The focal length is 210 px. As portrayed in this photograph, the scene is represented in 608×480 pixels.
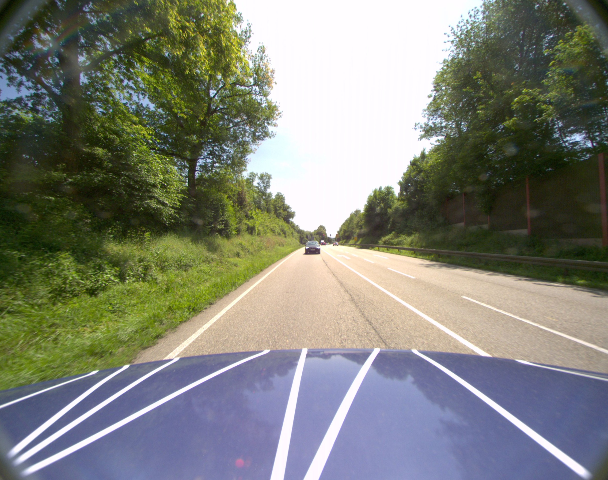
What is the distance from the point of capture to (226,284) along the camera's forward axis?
7.96 metres

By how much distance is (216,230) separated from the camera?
17.2 metres

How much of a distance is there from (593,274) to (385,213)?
35050 millimetres

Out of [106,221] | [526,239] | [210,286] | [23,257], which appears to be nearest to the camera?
[23,257]

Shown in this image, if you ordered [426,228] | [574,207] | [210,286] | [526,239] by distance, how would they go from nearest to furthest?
1. [210,286]
2. [574,207]
3. [526,239]
4. [426,228]

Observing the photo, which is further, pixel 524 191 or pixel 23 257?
pixel 524 191

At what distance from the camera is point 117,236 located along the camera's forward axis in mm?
7927

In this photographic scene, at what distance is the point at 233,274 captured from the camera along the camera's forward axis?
9.79 meters

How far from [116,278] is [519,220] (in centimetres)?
1977

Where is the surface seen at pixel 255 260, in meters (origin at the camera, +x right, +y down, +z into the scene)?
(-3.76, 1.40, 16.03)

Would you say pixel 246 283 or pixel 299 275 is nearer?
pixel 246 283

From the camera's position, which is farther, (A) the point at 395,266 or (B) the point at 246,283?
(A) the point at 395,266

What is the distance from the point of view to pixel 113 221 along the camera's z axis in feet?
26.5

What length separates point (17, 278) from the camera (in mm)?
4218

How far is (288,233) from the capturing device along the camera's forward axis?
5887 cm

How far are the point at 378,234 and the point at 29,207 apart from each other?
42.6 meters

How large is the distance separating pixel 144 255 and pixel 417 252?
20.3m

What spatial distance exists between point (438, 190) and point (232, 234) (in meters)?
20.9

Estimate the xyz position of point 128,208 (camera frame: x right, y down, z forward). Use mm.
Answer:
(-6779, -1317, 8181)

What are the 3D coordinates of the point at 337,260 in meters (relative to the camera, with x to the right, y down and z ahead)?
(2.49, 1.37, 16.61)

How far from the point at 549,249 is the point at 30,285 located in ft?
60.8

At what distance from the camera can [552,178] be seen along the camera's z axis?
10762 mm

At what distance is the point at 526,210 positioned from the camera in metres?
12.6
